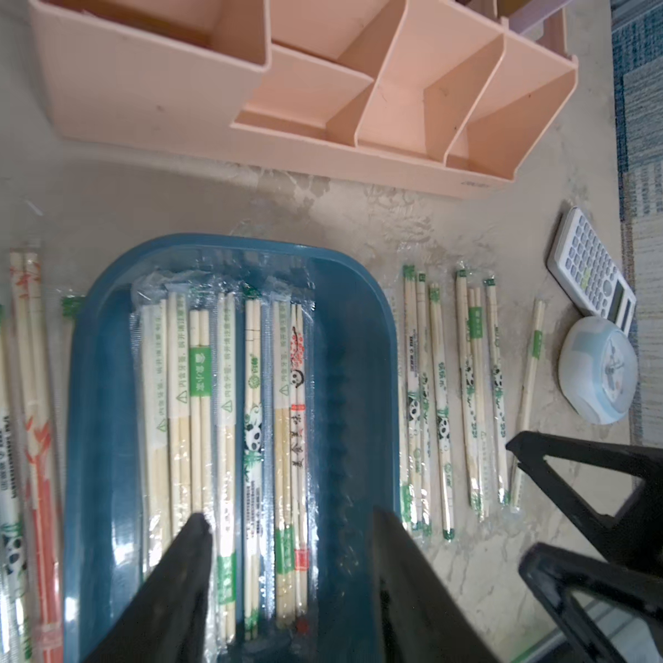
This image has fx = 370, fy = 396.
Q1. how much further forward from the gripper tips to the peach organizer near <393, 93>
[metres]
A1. Approximately 0.233 m.

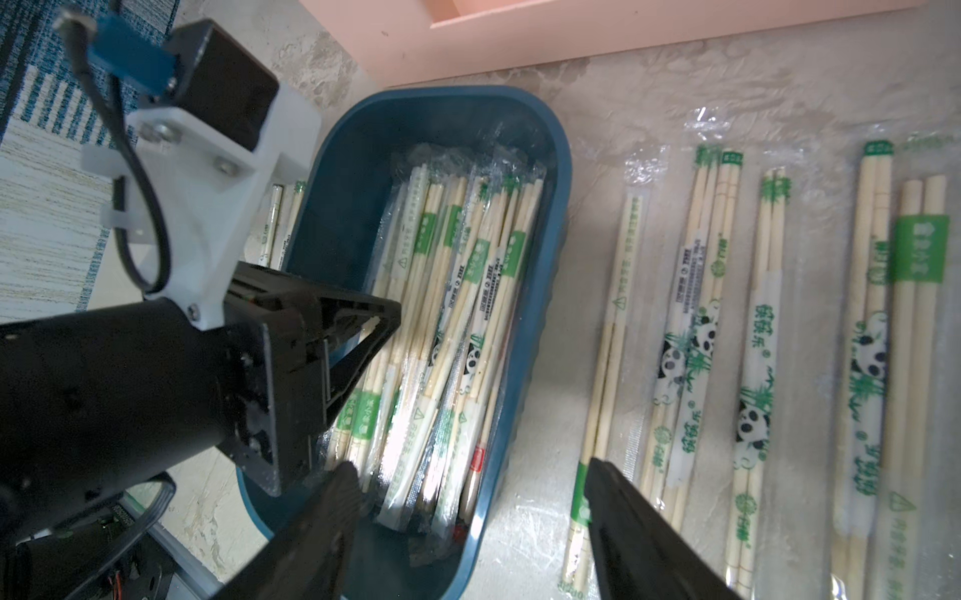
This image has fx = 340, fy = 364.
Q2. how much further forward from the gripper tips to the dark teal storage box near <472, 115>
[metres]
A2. Approximately 0.148 m.

